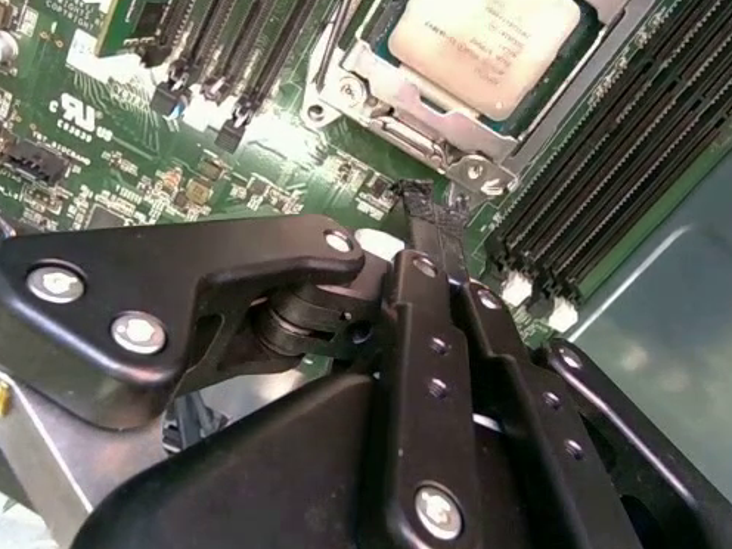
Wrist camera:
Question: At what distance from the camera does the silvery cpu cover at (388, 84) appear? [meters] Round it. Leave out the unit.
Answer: 0.17

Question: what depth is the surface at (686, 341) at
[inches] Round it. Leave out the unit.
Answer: 7

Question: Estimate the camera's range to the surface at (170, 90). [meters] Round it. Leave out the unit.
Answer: 0.16

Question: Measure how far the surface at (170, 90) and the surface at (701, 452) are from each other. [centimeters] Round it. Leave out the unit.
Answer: 17

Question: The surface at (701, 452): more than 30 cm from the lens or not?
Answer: no

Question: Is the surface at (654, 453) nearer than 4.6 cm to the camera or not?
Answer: no

